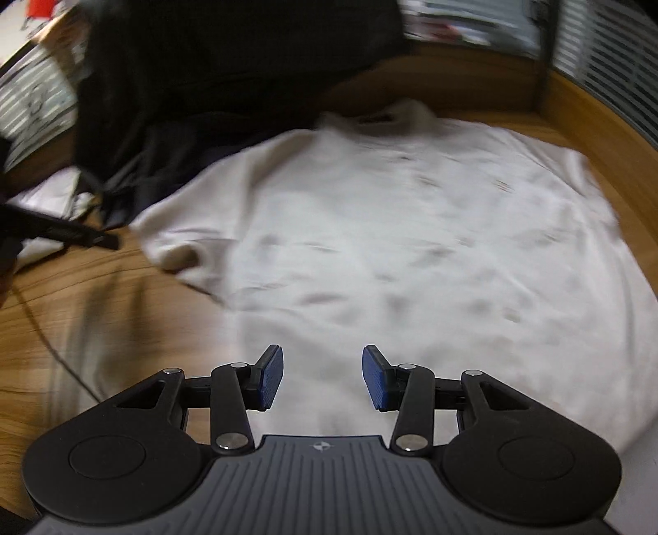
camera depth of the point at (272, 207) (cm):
34.4
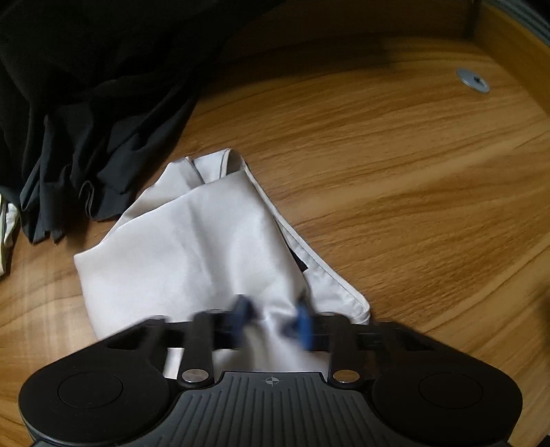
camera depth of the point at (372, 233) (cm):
16.7
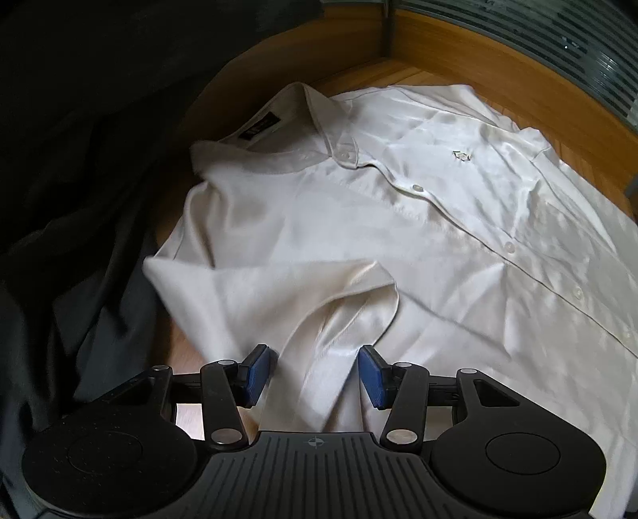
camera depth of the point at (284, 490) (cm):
4.5
